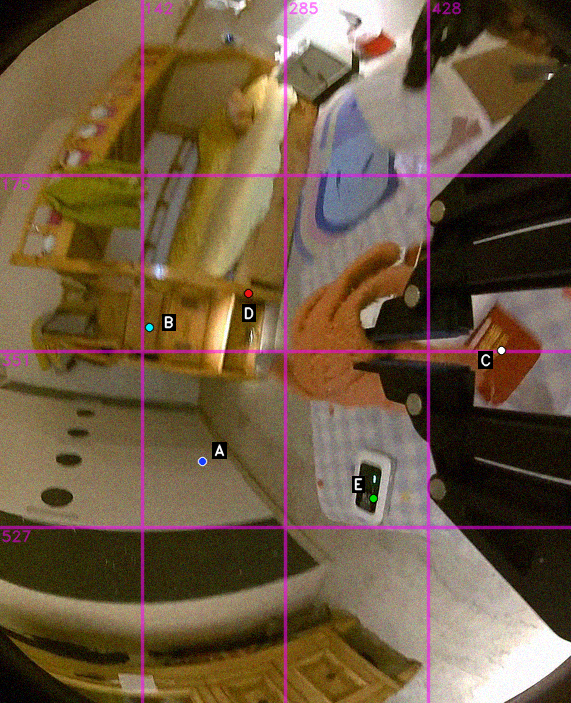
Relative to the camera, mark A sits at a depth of 157 centimetres.
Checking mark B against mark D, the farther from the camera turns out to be mark B.
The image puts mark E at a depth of 31 centimetres.
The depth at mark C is 20 centimetres.
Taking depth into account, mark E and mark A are 153 centimetres apart.
